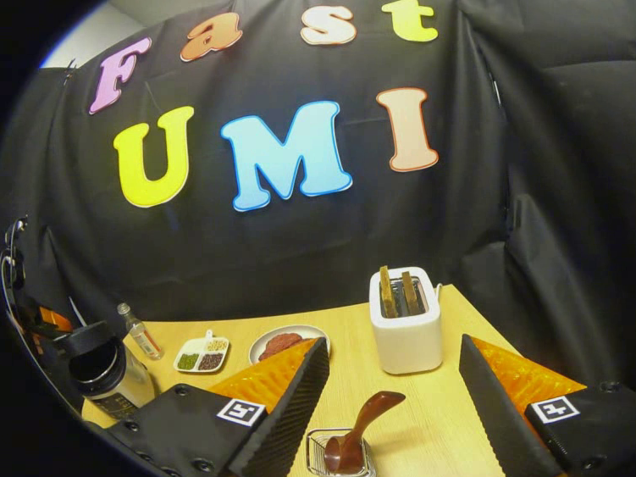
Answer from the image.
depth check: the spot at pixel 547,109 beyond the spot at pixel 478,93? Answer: nope
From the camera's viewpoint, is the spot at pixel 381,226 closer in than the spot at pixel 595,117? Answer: nope
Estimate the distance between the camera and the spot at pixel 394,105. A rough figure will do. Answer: about 741 mm
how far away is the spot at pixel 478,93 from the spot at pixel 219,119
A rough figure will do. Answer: about 883 mm
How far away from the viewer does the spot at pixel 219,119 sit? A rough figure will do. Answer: about 713 mm
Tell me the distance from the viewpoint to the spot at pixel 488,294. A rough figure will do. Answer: about 802 mm
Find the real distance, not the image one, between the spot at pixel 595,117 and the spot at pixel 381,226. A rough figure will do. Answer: about 751 mm
